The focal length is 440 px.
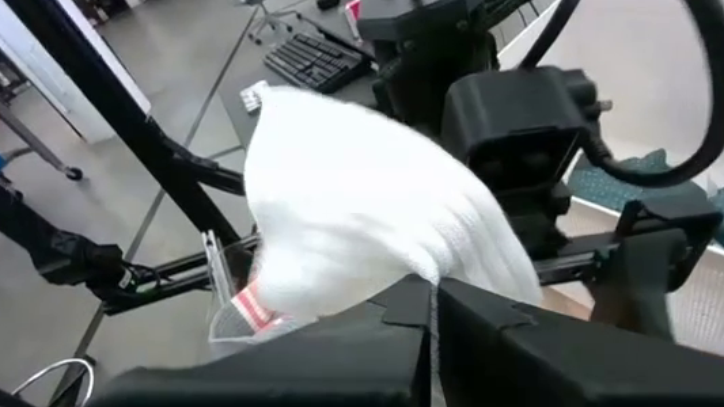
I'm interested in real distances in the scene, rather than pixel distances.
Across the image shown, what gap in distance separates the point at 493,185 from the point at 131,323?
2400 mm

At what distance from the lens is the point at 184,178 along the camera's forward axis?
64.6 centimetres

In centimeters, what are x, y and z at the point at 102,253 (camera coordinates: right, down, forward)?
(-44.0, 8.5, 77.2)

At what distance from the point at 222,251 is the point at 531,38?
535 millimetres

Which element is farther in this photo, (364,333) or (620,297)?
(620,297)

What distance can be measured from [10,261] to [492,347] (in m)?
3.99

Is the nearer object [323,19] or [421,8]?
[421,8]

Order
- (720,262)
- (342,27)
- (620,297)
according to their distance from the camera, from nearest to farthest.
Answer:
(620,297), (720,262), (342,27)

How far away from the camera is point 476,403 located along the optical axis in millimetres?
75

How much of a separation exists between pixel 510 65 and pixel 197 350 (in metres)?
1.81

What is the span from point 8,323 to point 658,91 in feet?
10.64

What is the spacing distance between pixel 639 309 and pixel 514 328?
0.14m

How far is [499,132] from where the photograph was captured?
16.5 centimetres

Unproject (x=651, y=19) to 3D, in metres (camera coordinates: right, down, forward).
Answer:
(0.332, -0.211, 0.492)

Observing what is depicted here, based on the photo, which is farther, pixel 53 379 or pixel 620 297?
pixel 53 379

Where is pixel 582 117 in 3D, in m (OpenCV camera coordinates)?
(0.086, -0.034, 0.168)

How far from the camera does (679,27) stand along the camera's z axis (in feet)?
1.55

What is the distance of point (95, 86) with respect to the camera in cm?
55.7

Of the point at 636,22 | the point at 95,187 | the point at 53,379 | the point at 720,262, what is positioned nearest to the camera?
the point at 720,262

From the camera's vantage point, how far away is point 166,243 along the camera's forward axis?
8.712 feet

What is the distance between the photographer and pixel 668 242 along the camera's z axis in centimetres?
17.9

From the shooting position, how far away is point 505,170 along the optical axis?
0.18m

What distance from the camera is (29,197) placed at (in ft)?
12.97
